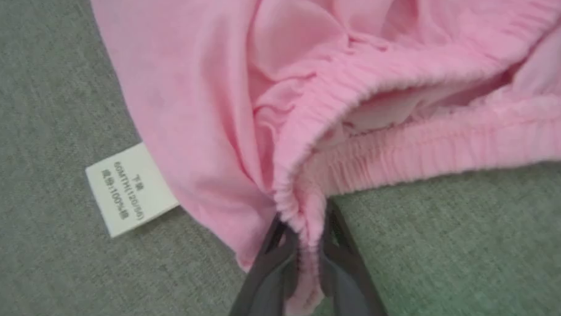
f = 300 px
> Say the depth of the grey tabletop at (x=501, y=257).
Approx. 86 mm
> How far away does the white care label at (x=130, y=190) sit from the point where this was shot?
Approx. 109 mm
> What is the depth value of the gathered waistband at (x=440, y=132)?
Approx. 86 mm
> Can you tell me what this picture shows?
A dark gripper is pinching the gathered elastic edge of a pink garment with a white label, which lies on a grey-green surface.
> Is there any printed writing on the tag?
Yes, there is.
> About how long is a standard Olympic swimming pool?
50 metres.
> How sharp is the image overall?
Fairly soft and slightly blurry.
